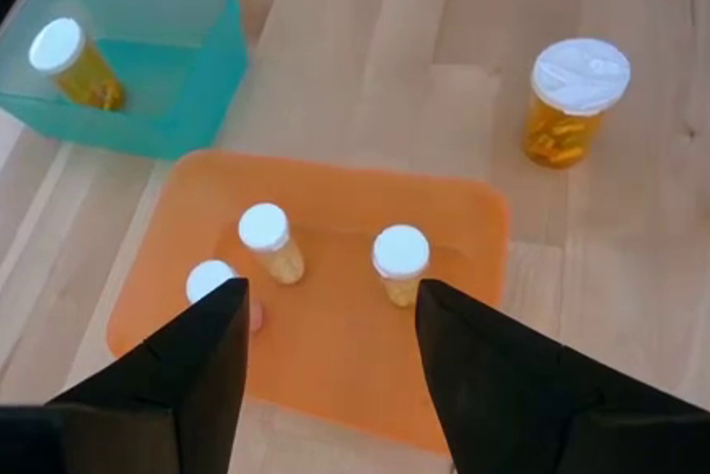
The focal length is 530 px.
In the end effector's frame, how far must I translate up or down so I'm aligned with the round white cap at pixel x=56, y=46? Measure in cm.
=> 4.4 centimetres up.
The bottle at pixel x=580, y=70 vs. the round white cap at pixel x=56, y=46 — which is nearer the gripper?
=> The bottle.
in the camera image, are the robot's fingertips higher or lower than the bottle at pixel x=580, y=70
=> Lower.
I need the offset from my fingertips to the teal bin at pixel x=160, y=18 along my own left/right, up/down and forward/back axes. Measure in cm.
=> 11.3 centimetres left; 6.4 centimetres up; 36.7 centimetres forward.
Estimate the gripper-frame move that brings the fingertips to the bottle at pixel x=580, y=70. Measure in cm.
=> 14.6 centimetres right; 3.5 centimetres up; 19.1 centimetres forward.
